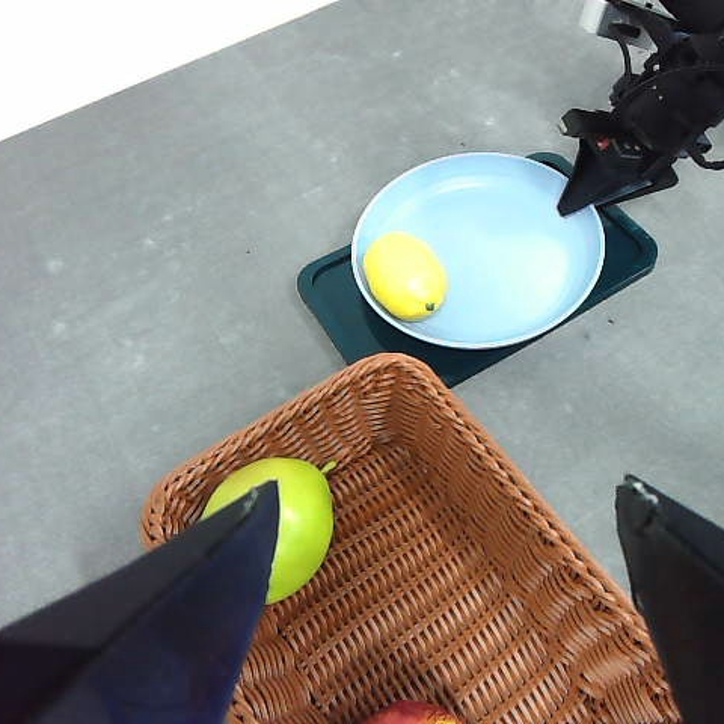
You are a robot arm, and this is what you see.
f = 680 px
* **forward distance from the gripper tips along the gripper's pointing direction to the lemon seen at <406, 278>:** 382mm
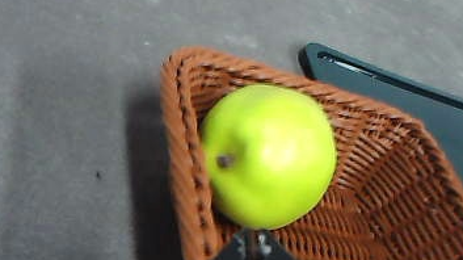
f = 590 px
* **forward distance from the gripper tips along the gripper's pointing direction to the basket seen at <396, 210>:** 227mm
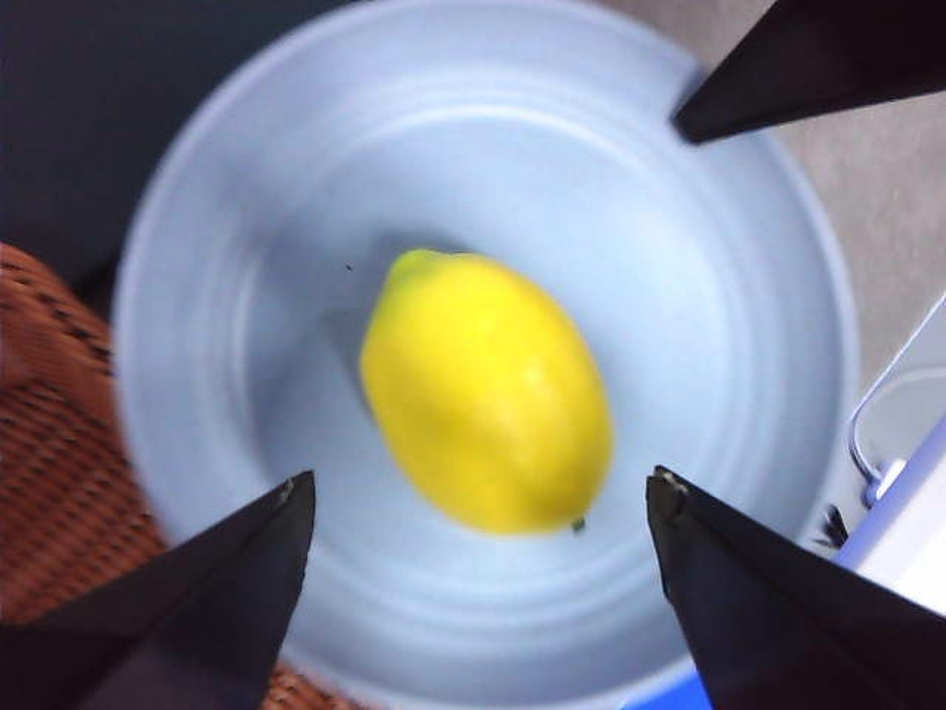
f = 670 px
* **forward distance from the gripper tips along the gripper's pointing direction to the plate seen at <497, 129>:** 125mm
